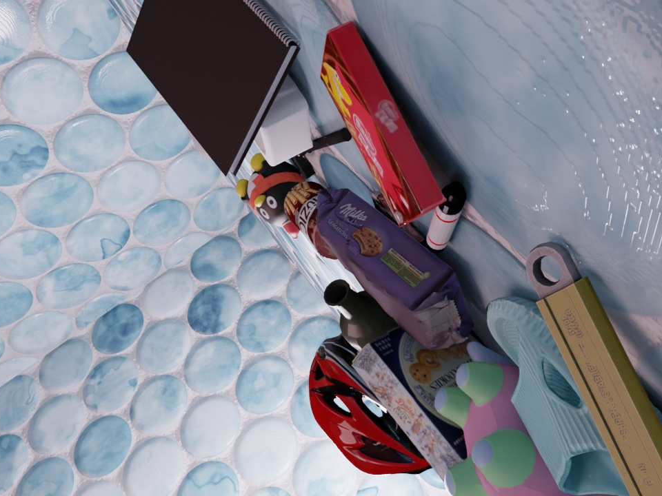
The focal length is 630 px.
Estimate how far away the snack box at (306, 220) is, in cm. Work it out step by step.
Endpoints: (307, 181), (321, 255)
Actual size ≈ 10.4 cm
Size in the image = √((321 − 307)² + (255 − 181)²) = 75 px
Distance = focal length × actual size / size in the image = 630 × 10.4 / 75 = 87.4 cm
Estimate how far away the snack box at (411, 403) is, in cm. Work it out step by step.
Endpoints: (441, 349), (441, 478)
Actual size ≈ 13.1 cm
Size in the image = 478 − 349 = 129 px
Distance = focal length × actual size / size in the image = 630 × 13.1 / 129 = 64.0 cm
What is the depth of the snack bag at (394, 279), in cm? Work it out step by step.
Endpoints: (319, 192), (467, 340)
Actual size ≈ 20.8 cm
Size in the image = √((467 − 319)² + (340 − 192)²) = 209 px
Distance = focal length × actual size / size in the image = 630 × 20.8 / 209 = 62.7 cm
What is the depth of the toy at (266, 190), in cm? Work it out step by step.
Endpoints: (236, 189), (299, 229)
Actual size ≈ 11.8 cm
Size in the image = √((299 − 236)² + (229 − 189)²) = 75 px
Distance = focal length × actual size / size in the image = 630 × 11.8 / 75 = 99.1 cm
